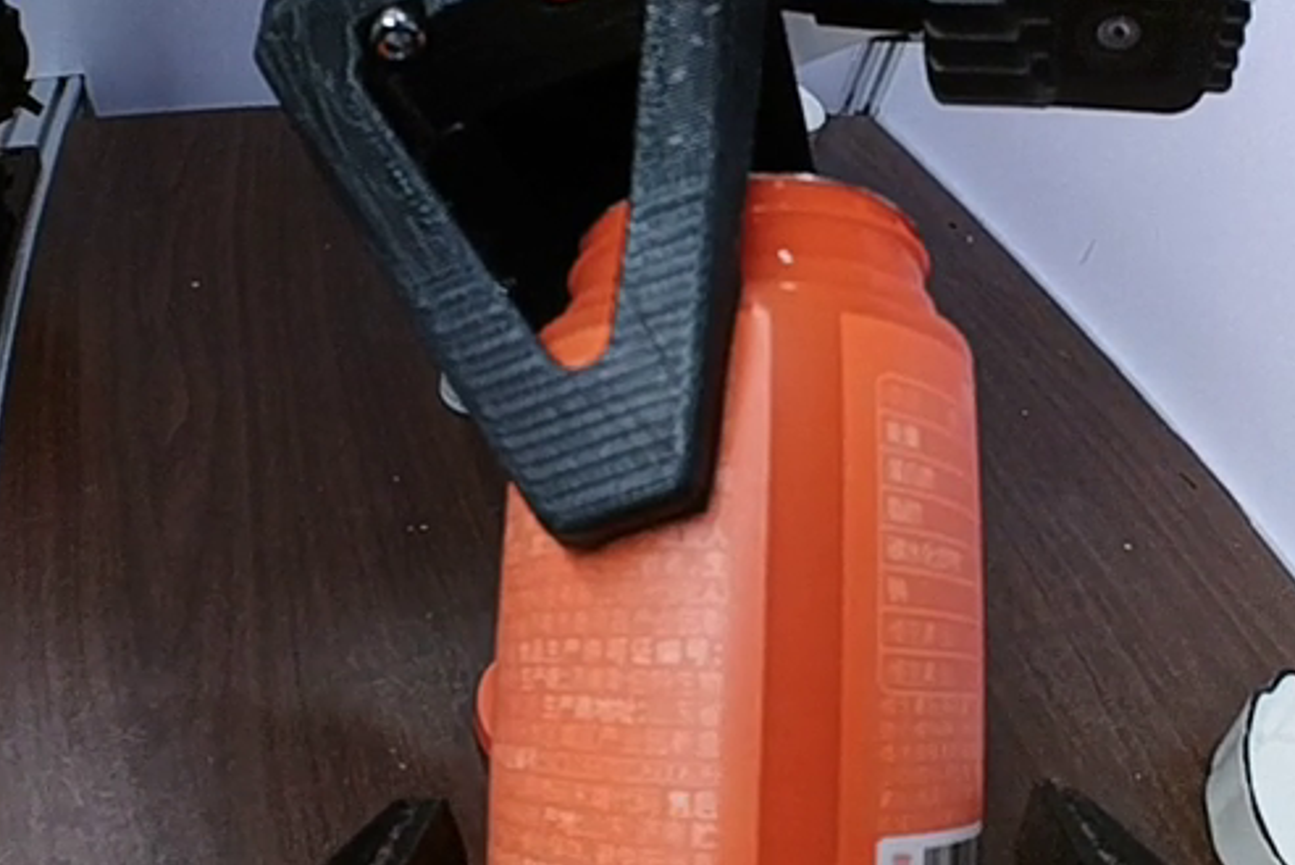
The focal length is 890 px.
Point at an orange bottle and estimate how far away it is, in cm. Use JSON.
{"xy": [734, 698], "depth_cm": 6.9}
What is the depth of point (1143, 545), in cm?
48.9
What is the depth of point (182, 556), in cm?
31.0
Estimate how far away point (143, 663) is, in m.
0.272
